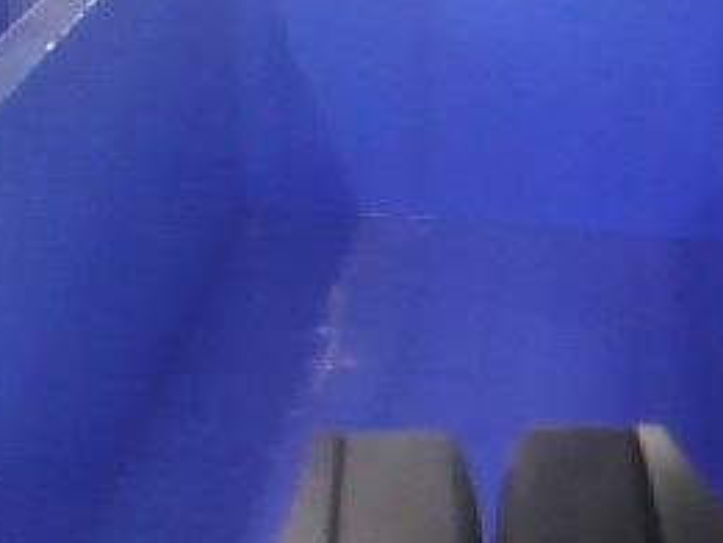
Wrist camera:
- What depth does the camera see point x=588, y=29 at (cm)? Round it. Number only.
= 60
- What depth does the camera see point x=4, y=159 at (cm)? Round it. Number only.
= 41
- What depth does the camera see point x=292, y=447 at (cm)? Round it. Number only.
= 53
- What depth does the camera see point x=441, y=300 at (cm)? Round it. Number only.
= 60
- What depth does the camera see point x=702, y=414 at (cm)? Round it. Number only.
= 54
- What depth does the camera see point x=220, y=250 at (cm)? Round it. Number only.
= 63
